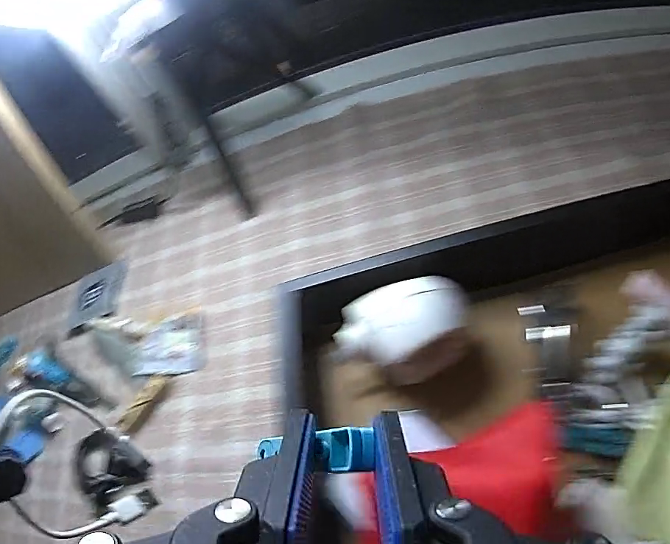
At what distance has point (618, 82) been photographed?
1.100 ft

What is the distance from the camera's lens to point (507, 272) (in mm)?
266

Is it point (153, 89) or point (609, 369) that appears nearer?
point (609, 369)

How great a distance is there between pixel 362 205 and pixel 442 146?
0.09 metres

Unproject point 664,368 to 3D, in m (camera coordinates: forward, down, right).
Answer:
(0.202, 0.051, 0.186)

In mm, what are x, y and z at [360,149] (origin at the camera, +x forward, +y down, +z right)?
(393, -109, 22)

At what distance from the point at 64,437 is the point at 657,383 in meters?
0.46

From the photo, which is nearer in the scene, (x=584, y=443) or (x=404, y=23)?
(x=584, y=443)

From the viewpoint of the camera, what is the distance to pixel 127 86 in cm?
38.5

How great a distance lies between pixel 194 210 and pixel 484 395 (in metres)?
0.32

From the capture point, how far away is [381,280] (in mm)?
271

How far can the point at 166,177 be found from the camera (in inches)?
19.13

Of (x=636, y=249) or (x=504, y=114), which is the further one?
(x=504, y=114)

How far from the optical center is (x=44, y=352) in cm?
38.7

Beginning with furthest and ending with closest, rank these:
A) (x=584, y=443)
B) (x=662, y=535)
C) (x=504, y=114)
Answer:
(x=504, y=114), (x=584, y=443), (x=662, y=535)

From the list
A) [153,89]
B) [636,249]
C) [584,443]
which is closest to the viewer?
[584,443]

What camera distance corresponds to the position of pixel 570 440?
0.643 ft

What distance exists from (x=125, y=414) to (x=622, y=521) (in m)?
0.34

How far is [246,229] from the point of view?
0.39 metres

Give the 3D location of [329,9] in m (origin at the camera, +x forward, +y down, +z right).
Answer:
(0.395, -0.261, -0.006)

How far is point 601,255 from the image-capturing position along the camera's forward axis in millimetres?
258

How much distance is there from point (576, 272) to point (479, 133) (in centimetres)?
15.4

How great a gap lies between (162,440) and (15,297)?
0.34m
